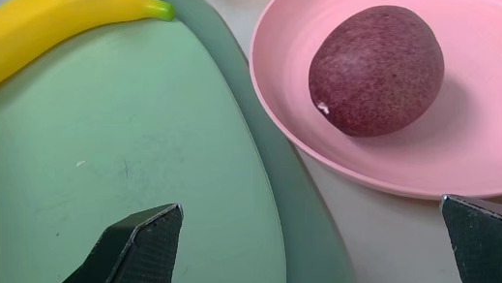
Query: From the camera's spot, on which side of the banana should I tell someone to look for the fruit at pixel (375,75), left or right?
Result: right
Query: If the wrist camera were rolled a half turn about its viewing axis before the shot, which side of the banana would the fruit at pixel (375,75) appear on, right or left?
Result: left
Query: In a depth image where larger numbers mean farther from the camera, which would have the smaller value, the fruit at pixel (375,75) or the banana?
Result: the fruit
